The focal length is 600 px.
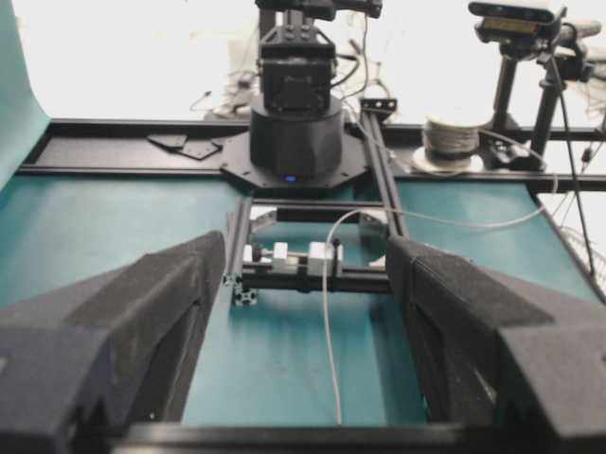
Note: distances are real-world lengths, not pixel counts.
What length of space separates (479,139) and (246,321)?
505 mm

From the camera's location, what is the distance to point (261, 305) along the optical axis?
1.889ft

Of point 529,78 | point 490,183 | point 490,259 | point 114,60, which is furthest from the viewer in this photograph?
point 114,60

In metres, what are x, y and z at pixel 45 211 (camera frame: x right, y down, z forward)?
(-0.293, -0.014, 0.714)

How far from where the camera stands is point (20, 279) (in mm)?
603

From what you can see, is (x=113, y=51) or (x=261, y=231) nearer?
(x=261, y=231)

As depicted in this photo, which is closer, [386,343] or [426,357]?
[426,357]

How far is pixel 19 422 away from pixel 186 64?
1179 mm

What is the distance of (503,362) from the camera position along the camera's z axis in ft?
0.312

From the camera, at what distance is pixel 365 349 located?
1.743 feet

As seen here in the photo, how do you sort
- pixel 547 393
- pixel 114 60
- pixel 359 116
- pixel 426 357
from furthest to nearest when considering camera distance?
pixel 114 60
pixel 359 116
pixel 426 357
pixel 547 393

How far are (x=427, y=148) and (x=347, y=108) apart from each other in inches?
7.17

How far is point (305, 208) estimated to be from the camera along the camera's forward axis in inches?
24.64

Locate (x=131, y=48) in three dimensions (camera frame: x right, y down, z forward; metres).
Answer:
(-0.347, -0.375, 1.293)

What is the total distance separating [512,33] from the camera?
0.697 meters

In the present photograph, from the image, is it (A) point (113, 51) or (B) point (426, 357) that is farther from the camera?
(A) point (113, 51)

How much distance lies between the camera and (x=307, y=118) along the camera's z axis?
2.330ft

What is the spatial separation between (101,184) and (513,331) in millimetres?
735

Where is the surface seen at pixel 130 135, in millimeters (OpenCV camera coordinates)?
(-241, -129, 894)

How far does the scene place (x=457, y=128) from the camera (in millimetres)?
777

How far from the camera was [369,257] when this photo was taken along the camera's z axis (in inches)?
25.24

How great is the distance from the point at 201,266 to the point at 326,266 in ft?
1.336

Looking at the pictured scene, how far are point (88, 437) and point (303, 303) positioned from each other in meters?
0.501
